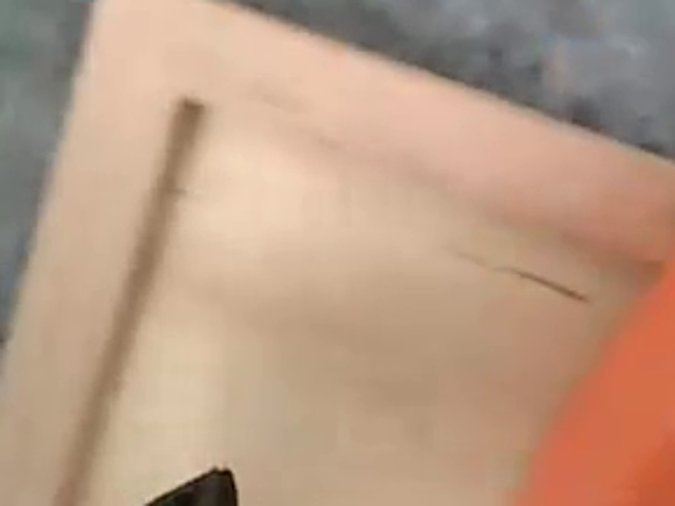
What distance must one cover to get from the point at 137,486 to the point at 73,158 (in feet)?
0.144

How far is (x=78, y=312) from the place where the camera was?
4.87 inches

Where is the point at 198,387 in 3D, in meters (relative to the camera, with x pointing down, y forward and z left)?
(0.017, 0.131, 0.017)

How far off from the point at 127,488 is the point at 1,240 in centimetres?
3.6

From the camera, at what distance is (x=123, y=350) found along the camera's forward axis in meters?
0.129

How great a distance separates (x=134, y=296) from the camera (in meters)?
0.126

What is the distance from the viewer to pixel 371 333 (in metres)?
0.127

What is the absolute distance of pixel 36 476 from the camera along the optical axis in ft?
0.426

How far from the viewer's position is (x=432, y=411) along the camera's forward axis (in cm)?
12.9

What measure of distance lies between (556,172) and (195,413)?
0.172 feet

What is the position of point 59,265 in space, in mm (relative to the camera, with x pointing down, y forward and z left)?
(1, 122, 32)

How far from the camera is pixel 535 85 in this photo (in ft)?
0.396

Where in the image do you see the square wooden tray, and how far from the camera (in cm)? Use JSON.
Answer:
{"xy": [52, 317], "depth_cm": 12.4}

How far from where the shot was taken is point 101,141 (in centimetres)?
11.8

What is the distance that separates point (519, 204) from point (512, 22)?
2.0 cm
